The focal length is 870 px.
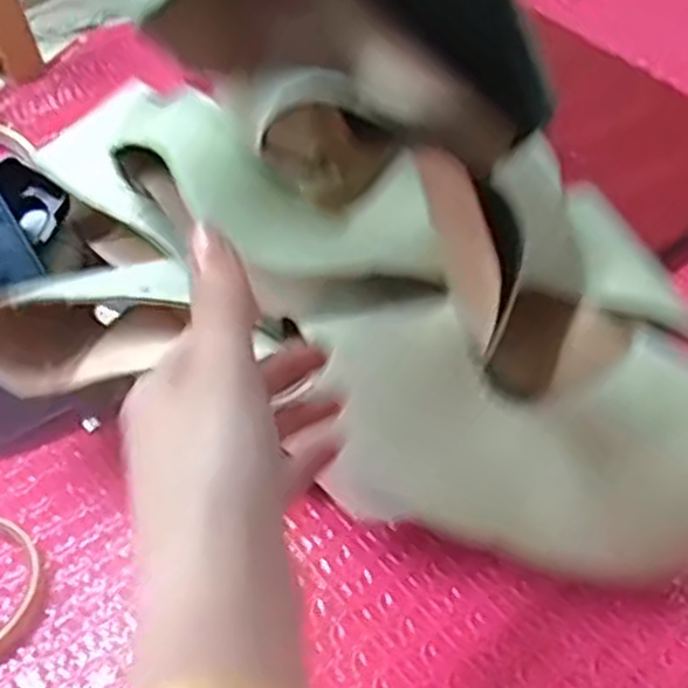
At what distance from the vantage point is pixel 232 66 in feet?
1.16

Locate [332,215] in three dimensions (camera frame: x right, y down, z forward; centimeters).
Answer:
(-0.4, -6.0, 44.1)

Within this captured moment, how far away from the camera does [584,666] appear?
35.7 cm

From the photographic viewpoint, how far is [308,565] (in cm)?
40.6

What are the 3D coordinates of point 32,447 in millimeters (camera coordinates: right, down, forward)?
(-171, 60, 480)

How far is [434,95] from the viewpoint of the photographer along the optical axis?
0.941 feet

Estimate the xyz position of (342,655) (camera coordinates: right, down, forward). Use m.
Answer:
(0.000, 0.140, 0.371)

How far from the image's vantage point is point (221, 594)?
0.635 ft

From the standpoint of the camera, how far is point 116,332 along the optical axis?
17.00 inches

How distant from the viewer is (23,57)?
25.82 inches

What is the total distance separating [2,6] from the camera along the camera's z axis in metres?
0.63

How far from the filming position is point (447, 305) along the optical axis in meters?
0.39
